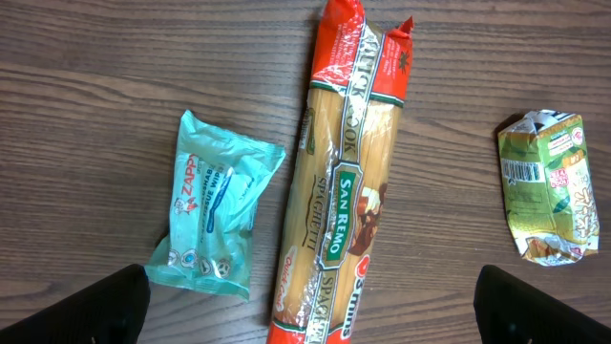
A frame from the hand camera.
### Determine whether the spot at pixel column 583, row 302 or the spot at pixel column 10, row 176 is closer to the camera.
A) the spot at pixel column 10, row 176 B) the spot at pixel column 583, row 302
A

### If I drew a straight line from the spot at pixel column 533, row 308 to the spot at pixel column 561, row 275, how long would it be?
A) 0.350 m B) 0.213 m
A

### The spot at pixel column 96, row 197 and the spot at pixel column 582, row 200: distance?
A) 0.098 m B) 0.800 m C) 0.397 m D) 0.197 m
C

